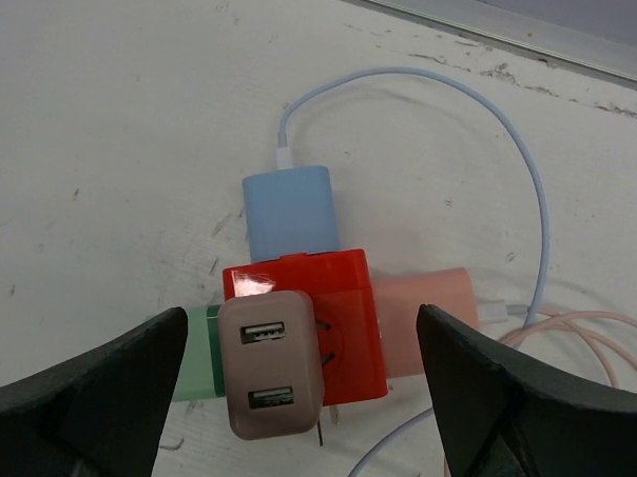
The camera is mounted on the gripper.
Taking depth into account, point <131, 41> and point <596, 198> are 28 cm apart.
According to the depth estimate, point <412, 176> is 23 cm from the camera.
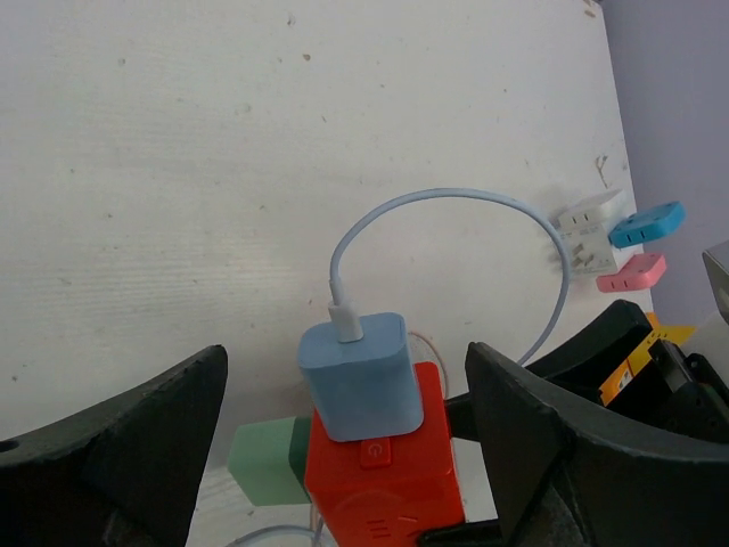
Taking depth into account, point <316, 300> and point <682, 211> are 37 cm apart.
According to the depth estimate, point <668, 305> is 67 cm from the camera.
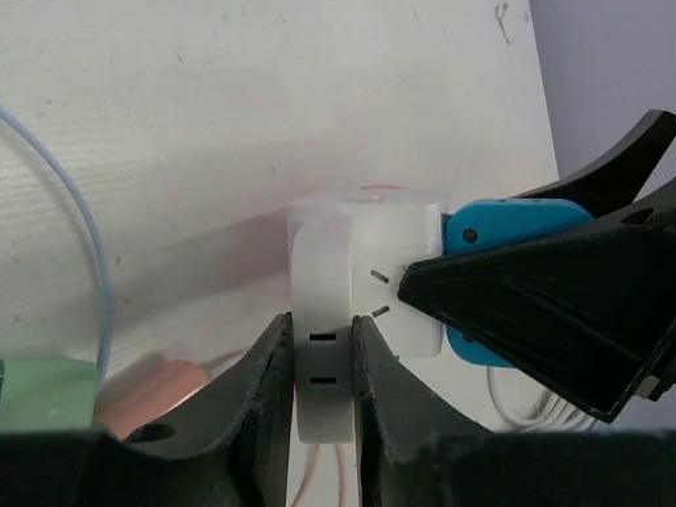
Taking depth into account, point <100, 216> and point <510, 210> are 17 cm apart.
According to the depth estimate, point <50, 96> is 21 cm from the camera.
